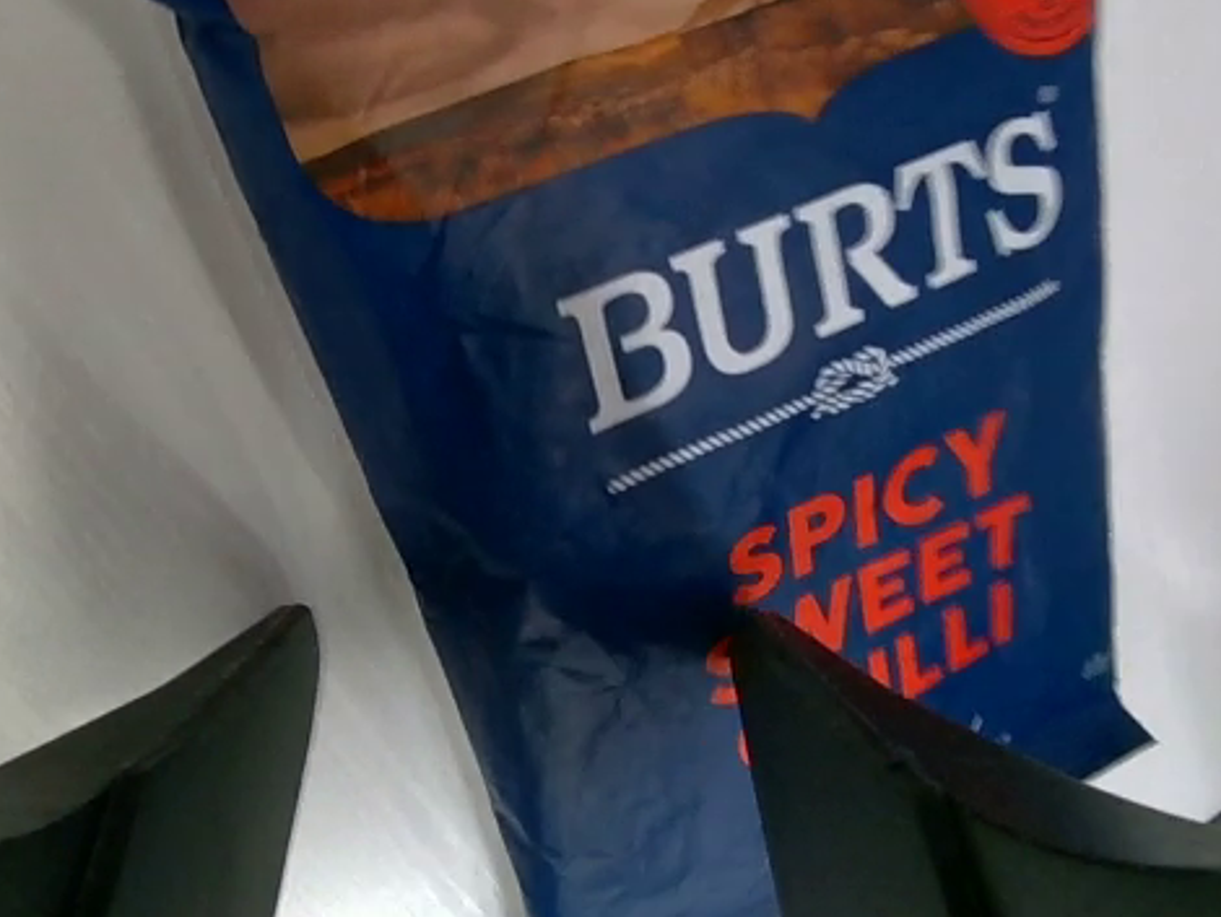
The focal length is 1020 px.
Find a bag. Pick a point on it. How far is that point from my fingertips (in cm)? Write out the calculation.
Where the fingertips would meet: pixel (531, 632), depth ≈ 14.9 cm
Bag: pixel (671, 185), depth ≈ 12.1 cm
Ahead = object depth - fingertip depth = 12.1 - 14.9 = -2.8 cm
Right of the fingertips ≈ 1.7 cm
Down from the fingertips ≈ -5.7 cm
Straight-line distance = sqrt(ahead^2 + right^2 + down^2) = sqrt((-2.8)^2 + 1.7^2 + (-5.7)^2) = 6.6 cm
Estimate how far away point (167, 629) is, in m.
0.143
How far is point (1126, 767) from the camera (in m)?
0.233
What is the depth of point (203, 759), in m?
0.097
